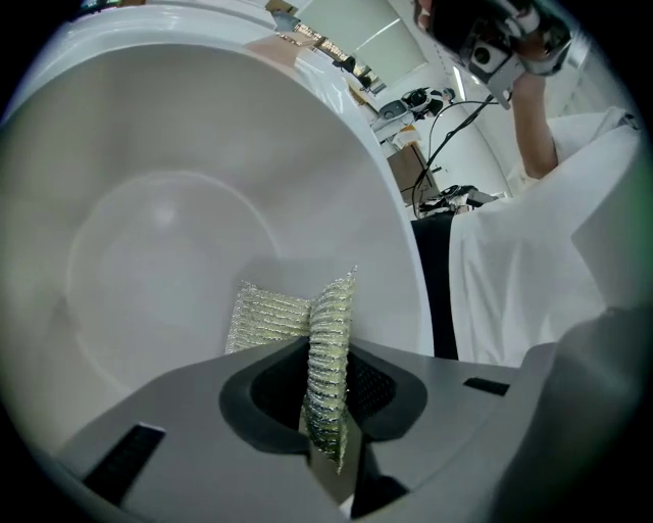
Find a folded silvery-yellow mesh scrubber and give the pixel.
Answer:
(330, 336)

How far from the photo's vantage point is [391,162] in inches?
86.17

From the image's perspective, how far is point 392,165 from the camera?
2.189 metres
